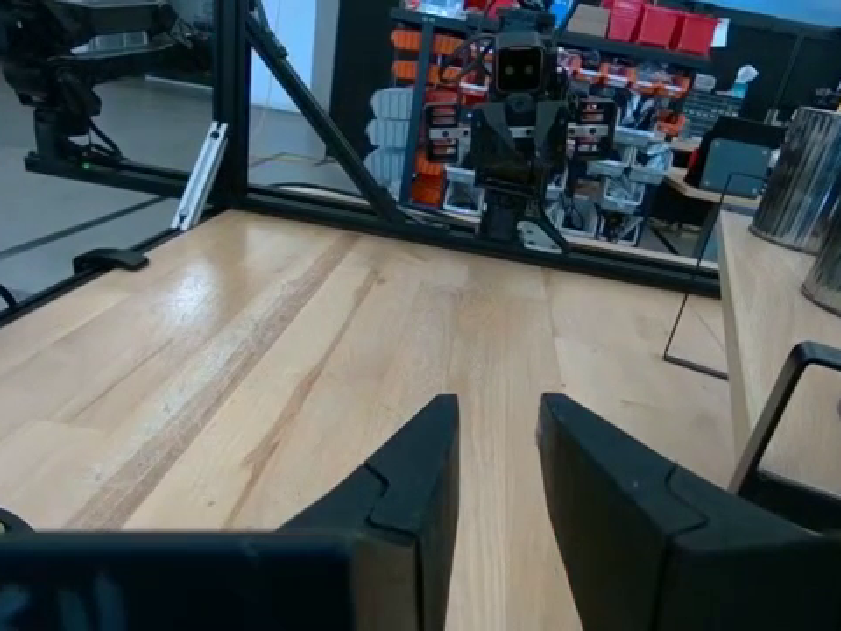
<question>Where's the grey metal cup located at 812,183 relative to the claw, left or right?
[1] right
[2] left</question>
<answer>[1]</answer>
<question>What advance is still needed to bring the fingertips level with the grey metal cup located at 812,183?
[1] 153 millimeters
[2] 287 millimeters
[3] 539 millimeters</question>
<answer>[2]</answer>
